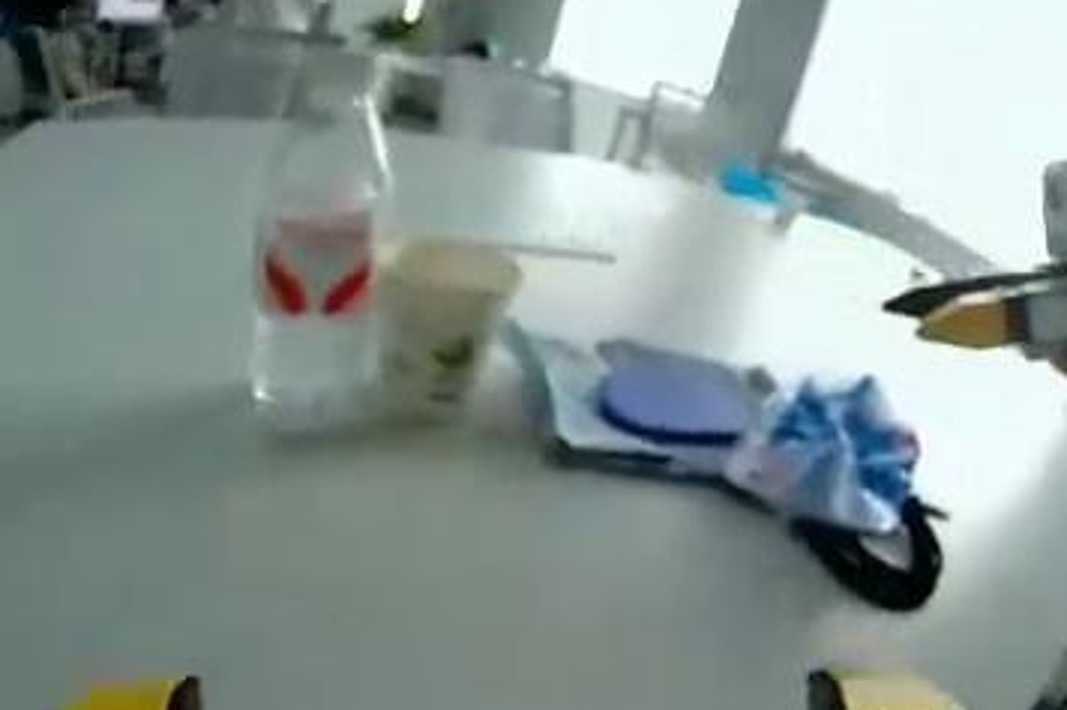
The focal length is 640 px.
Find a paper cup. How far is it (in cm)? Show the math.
Position in the image: (442, 289)
Opposite edges: (382, 328), (496, 328)
Span in pixels = 496 - 382 = 114 px
Real span ≈ 5.4 cm
Distance from the camera = focal length * real span / span in pixels = 640 * 5.4 / 114 = 30.3 cm
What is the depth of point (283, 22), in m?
2.117
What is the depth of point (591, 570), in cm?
26.5
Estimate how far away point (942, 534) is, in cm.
34.7
